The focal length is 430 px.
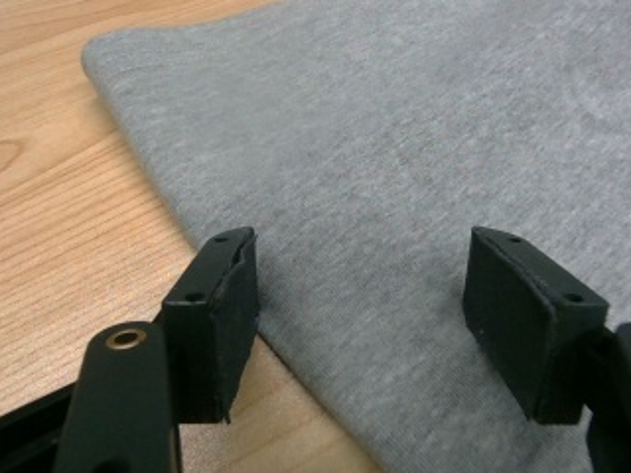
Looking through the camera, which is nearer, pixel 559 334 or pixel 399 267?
pixel 559 334

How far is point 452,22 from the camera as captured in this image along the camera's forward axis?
0.158 meters

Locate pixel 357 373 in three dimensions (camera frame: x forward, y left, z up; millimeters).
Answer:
(85, -8, -27)

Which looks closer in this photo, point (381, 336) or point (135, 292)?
point (381, 336)

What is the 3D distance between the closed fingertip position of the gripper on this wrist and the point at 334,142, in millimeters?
34

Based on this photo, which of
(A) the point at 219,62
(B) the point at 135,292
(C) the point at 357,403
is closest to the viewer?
(C) the point at 357,403

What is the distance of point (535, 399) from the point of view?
2.68 inches

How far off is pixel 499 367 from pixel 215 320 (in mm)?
52

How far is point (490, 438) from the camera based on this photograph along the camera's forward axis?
3.08 inches

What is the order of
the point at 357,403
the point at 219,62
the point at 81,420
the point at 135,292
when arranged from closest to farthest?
the point at 81,420 < the point at 357,403 < the point at 135,292 < the point at 219,62

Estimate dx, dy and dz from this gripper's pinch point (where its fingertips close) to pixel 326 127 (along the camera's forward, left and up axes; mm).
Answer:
(8, 8, 38)

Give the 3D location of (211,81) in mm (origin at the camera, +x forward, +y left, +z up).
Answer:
(134, 32, 49)

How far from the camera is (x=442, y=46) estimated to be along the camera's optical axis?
147mm

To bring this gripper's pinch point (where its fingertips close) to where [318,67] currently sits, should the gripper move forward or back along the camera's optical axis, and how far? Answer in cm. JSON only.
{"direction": "forward", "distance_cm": 2.6}

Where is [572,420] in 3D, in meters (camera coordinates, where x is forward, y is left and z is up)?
(0.068, -0.042, -0.030)

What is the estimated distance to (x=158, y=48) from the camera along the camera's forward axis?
0.141m

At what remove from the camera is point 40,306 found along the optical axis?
10.9cm

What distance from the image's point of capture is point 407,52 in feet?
0.474

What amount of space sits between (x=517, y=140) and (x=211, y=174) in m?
0.085

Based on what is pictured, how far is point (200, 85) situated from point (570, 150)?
111mm

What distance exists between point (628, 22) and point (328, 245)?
0.157 m

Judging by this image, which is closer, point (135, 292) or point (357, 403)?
point (357, 403)

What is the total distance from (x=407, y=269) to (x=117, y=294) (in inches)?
2.91

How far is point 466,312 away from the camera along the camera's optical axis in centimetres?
9.1

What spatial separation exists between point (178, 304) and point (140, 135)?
0.069m

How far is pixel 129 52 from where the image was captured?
136 mm

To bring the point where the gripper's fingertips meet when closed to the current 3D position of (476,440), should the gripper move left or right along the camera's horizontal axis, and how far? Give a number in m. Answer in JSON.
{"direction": "right", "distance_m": 0.019}
